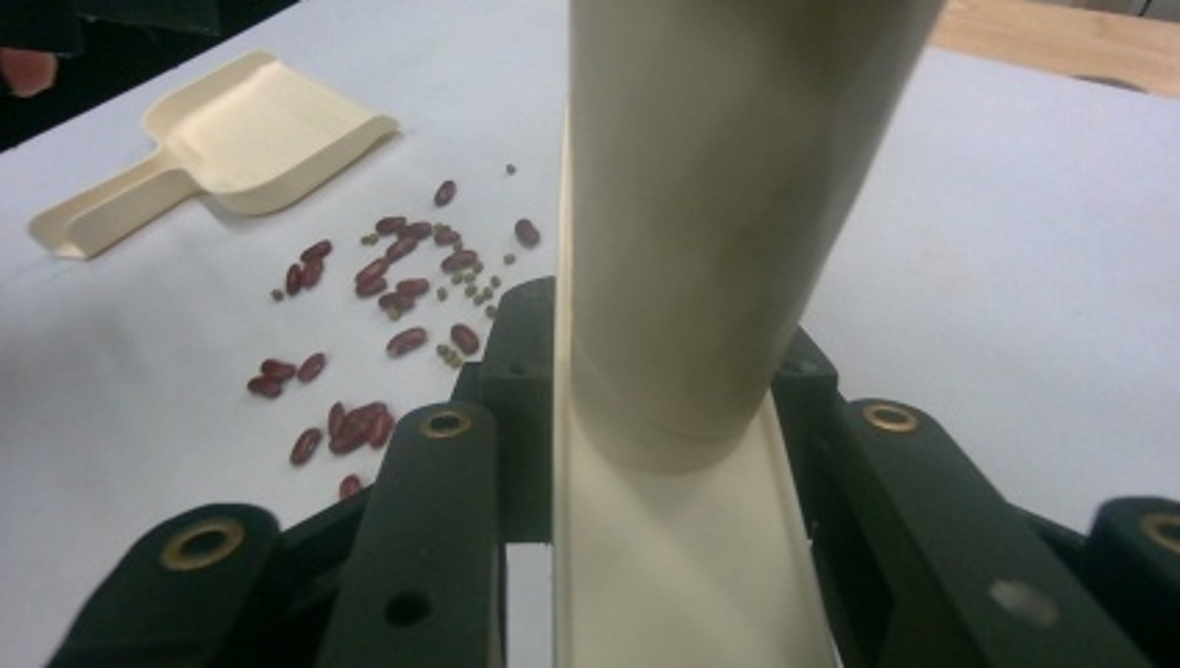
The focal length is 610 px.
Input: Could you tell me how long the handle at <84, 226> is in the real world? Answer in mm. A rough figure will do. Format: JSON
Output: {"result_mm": 82}
